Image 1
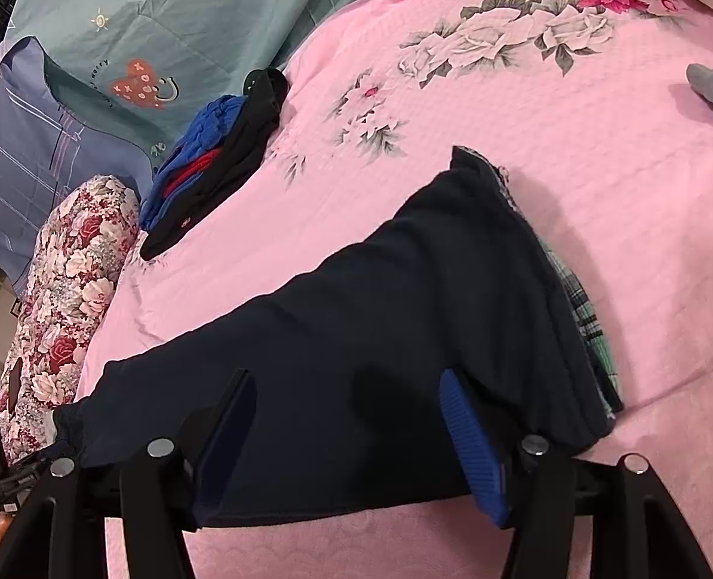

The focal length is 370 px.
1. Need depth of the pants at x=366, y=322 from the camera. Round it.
0.16 m
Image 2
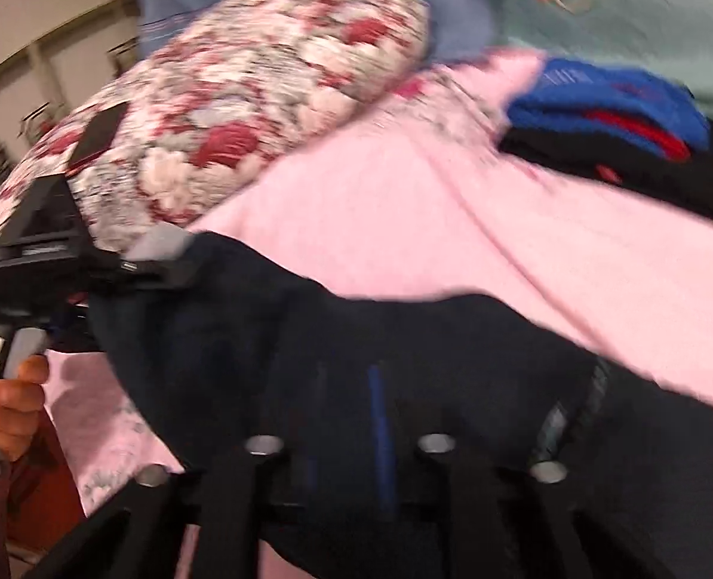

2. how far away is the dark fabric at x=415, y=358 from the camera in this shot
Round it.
0.19 m
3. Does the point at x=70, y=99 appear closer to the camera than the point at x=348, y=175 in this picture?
Nope
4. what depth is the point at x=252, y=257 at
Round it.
0.25 m
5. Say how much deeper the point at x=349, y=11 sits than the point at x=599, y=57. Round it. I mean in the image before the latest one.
0.25 m
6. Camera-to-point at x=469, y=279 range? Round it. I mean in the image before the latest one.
0.13 m
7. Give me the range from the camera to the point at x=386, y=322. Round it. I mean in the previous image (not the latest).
0.15 m
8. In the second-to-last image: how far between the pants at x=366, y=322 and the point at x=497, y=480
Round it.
0.10 m
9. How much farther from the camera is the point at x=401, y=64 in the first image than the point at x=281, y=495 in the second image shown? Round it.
0.24 m
